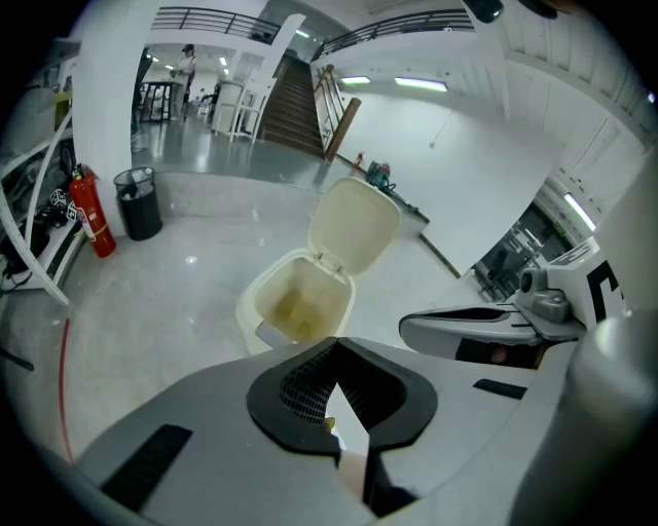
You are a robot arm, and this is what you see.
Tell me the distance from the viewpoint to the open bin @ (295,304).
1) 0.6 m 2) 0.2 m 3) 0.3 m 4) 1.0 m
=> 1
Camera distance of pixel (365,289)?
1) 2.1 m 2) 1.1 m 3) 4.4 m
=> 2
I'm checking: pixel (233,274) further than 0.3 m from the camera?
1) No 2) Yes
=> 2
Looking at this photo, is pixel (447,246) or pixel (332,224) farther from where the picture was taken?
1) pixel (447,246) 2) pixel (332,224)
=> 1
Say whether pixel (422,198) sits closer to the lens than pixel (381,142) does.
1) Yes 2) No
=> 1
Estimate the camera's range to pixel (276,142).
1) 2.1 m 2) 1.4 m
=> 1
